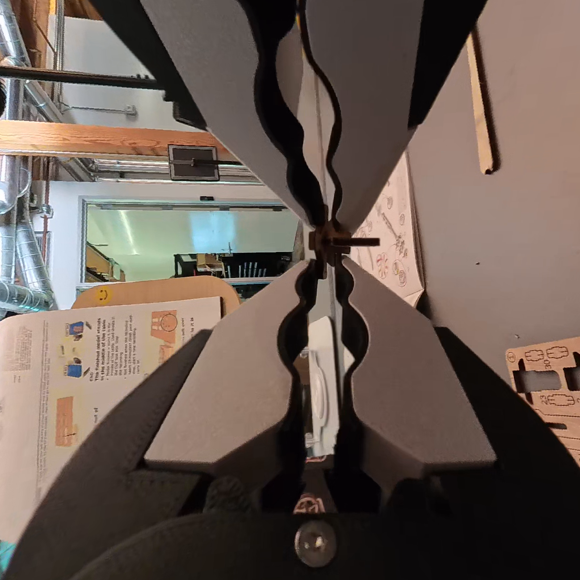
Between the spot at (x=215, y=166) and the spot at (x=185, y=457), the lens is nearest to the spot at (x=185, y=457).
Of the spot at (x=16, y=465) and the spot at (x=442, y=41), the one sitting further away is the spot at (x=16, y=465).
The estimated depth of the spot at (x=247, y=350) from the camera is nine centimetres.
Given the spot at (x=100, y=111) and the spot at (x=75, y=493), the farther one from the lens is the spot at (x=100, y=111).
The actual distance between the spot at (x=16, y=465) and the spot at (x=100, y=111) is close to five hundred fifty-three centimetres.
